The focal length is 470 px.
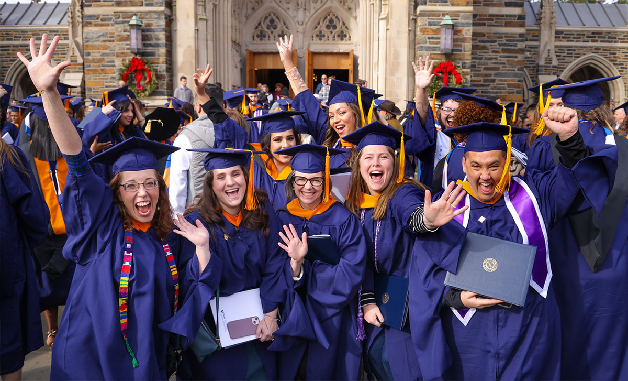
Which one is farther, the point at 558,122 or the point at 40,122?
the point at 40,122

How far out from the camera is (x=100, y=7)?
35.3 feet

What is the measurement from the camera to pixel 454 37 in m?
10.3

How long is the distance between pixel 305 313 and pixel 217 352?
50cm

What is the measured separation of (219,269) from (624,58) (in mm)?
18844

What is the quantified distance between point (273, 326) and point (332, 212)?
27.8 inches

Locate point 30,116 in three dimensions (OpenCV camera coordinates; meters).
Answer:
(-2.22, -0.58, 3.68)

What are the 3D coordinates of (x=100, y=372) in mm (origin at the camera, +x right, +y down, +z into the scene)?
(-958, 816, 2109)

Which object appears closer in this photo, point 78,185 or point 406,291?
point 78,185

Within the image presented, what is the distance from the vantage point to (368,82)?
1134 centimetres

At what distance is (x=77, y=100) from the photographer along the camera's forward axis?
5934 mm

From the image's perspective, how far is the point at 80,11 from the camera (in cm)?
1512

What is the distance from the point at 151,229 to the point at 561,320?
2324mm

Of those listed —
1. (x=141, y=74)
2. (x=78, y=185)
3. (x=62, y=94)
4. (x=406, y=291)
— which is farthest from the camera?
(x=141, y=74)

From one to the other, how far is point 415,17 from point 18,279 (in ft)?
31.7

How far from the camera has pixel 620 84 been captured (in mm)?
16359

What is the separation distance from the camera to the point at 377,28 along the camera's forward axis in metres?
11.0

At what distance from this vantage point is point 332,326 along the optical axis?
262 centimetres

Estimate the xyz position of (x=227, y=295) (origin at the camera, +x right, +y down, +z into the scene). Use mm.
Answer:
(-453, 548, 2459)

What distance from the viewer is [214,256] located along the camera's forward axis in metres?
2.32

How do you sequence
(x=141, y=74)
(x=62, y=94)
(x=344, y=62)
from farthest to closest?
(x=344, y=62), (x=141, y=74), (x=62, y=94)

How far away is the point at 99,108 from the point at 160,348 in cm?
258

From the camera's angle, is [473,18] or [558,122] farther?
[473,18]
